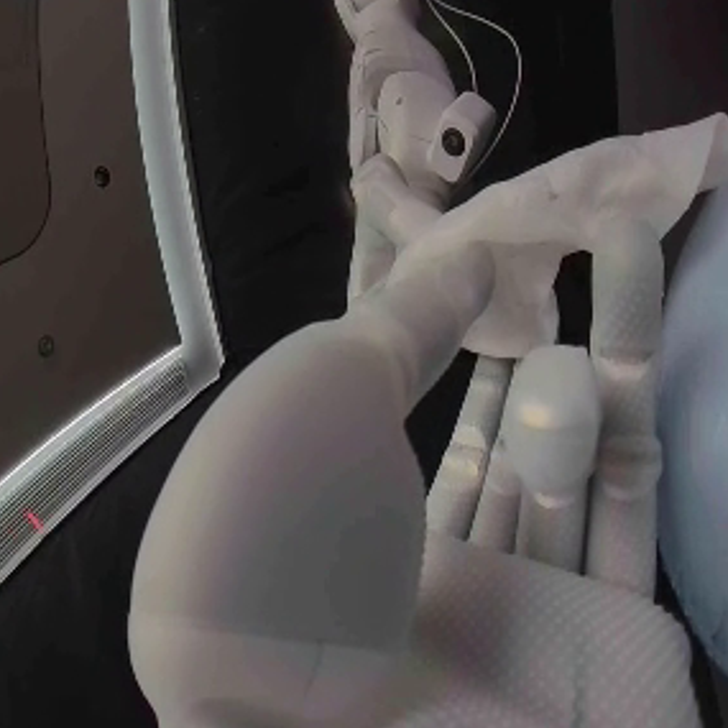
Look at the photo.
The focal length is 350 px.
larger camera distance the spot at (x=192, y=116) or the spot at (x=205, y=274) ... spot at (x=205, y=274)
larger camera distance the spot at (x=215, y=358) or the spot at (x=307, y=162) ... spot at (x=215, y=358)
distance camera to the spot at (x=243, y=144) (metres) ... 1.19
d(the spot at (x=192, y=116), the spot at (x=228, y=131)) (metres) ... 0.22
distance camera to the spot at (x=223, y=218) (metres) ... 1.35
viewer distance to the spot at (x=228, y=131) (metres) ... 1.19
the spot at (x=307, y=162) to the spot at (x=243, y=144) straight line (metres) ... 0.29
